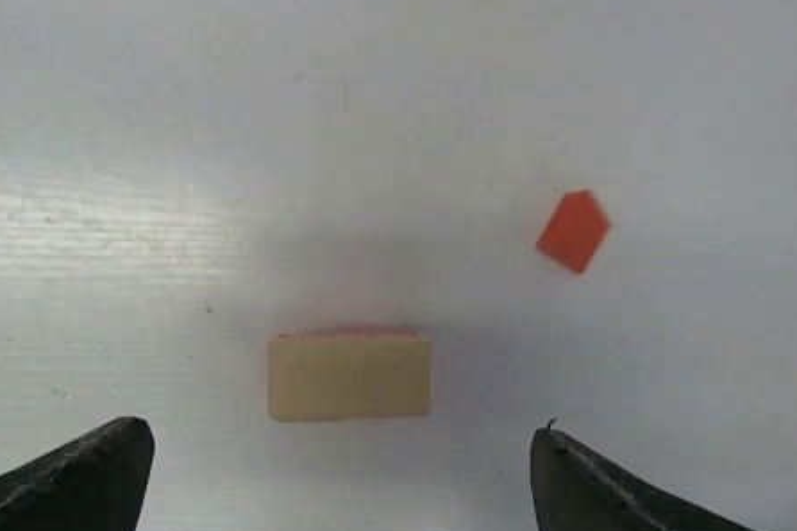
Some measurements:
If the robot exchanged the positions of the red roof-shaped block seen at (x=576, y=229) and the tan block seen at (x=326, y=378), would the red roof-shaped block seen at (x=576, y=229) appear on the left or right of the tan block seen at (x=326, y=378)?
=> left
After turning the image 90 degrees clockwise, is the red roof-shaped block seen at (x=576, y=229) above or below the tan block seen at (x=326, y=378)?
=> below
